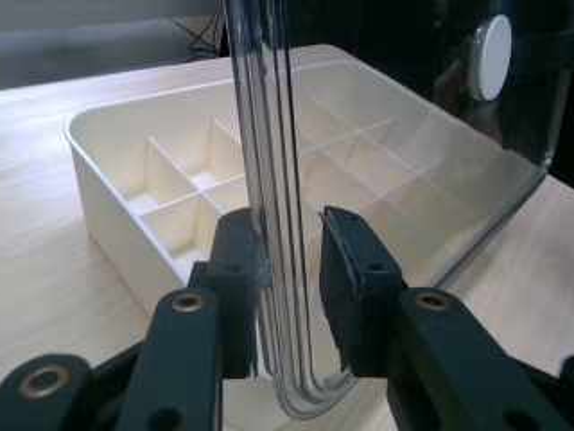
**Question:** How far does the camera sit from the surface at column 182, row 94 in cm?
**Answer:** About 26.4 cm.

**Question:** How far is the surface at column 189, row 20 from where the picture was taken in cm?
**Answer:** About 203.5 cm.

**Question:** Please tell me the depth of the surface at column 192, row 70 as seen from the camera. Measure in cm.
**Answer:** About 44.7 cm.

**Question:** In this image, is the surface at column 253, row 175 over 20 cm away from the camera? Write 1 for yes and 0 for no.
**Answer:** 0

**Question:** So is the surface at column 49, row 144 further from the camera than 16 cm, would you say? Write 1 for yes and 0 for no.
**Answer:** 1

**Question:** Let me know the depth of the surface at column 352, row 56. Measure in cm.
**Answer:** About 12.5 cm.

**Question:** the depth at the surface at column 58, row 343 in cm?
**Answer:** About 19.5 cm.

